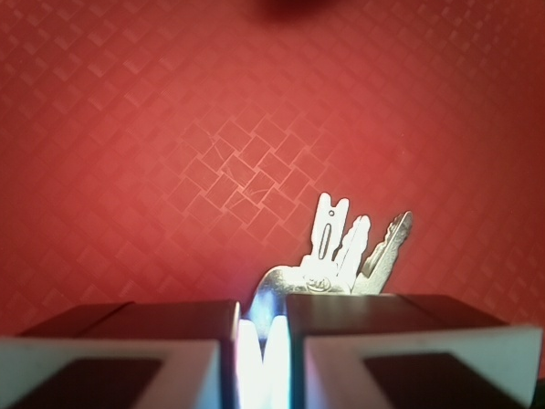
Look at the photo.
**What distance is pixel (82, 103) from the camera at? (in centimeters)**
The depth is 9.2 cm.

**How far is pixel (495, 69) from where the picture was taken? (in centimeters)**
The depth is 12.1 cm.

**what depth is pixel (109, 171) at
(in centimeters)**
9.1 cm or so.

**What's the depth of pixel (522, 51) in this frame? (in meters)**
Approximately 0.126 m.

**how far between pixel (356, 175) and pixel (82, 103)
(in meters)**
Close to 0.094 m.

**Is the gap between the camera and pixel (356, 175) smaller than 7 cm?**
No

